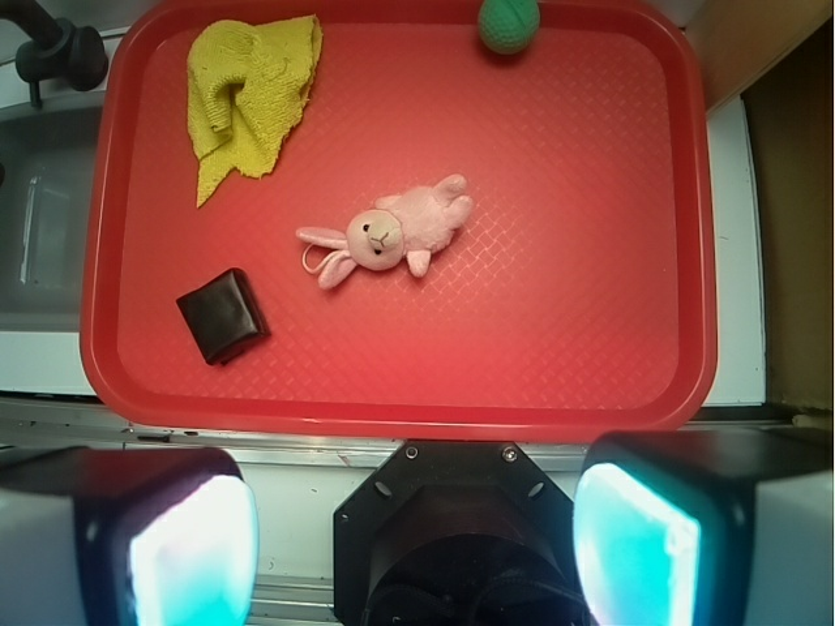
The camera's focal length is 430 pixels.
- the pink plush rabbit seen at <388, 235> distance to camera: 25 centimetres
- width (the small black glossy block seen at <223, 316>): 4 centimetres
- distance from camera to the glossy red plastic tray seen at <574, 260>: 28 centimetres
- depth of the bright yellow terry cloth seen at <252, 81>: 27 centimetres
- breadth of the bright yellow terry cloth seen at <252, 81>: 8 centimetres
